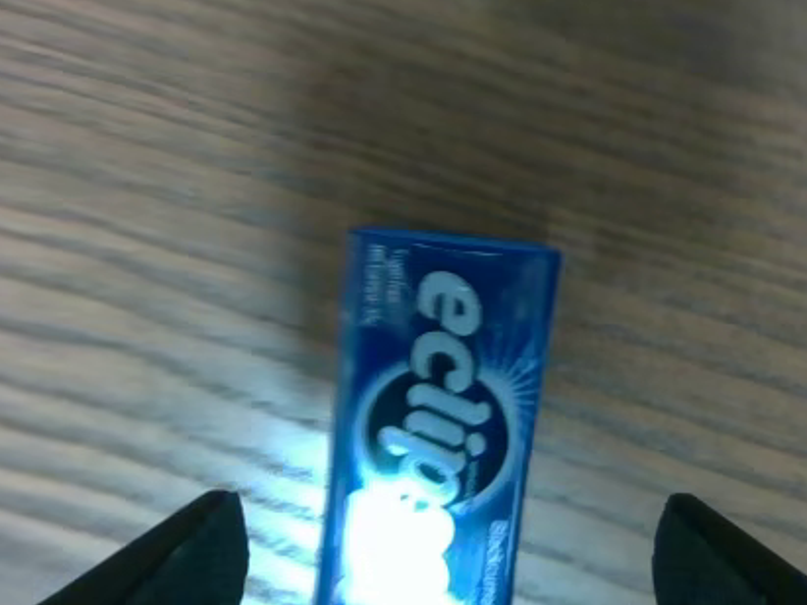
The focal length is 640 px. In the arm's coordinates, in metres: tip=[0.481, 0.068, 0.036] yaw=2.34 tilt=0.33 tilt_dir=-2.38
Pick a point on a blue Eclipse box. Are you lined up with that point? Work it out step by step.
Blue Eclipse box: pixel (446, 309)
Where the gripper would land: (440, 472)
Gap right in the picture ~ 0.000 m
Gap up in the picture ~ 0.030 m
Picture right, in the arm's axes = (cos(yaw), sin(yaw)) = (cos(2.34), sin(2.34)) = (-0.696, 0.718)
Picture up, in the arm's axes = (-sin(yaw), cos(yaw)) = (-0.718, -0.696)
Move = gap right * picture right + gap up * picture up = 0.000 * (-0.696, 0.718) + 0.030 * (-0.718, -0.696) = (-0.022, -0.021) m
Target = tip + move = (0.481, 0.068) + (-0.022, -0.021) = (0.459, 0.047) m
Length of the move = sqrt((-0.022)**2 + (-0.021)**2) = 0.030 m
Lined up (within 0.02 m)? 0.030 >= 0.02, so no
